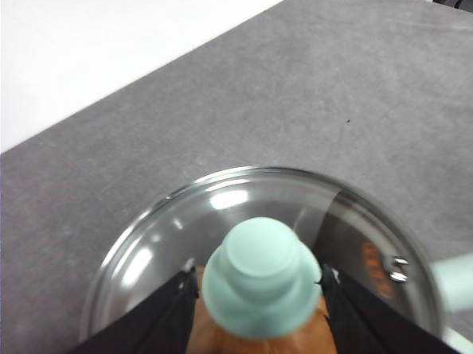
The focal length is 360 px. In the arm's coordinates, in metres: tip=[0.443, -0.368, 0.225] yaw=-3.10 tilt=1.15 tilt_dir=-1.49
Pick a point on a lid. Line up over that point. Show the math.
Lid: pixel (349, 232)
Where the gripper would land: (265, 286)
Gap right in the image: about 0.045 m
Gap up in the image: about 0.064 m
Image right, in the arm's axes = (cos(yaw), sin(yaw)) = (cos(-3.10), sin(-3.10)) = (-0.999, -0.042)
Image up, in the arm's axes = (-sin(yaw), cos(yaw)) = (0.042, -0.999)
Move = gap right * image right + gap up * image up = 0.045 * (-0.999, -0.042) + 0.064 * (0.042, -0.999) = (-0.042, -0.066) m
New position = tip + move = (0.443, -0.368) + (-0.042, -0.066) = (0.401, -0.434) m
Distance to move = sqrt((-0.042)^2 + (-0.066)^2) = 0.078 m
Lined up already (within 0.02 m)? 0.078 >= 0.02, so no
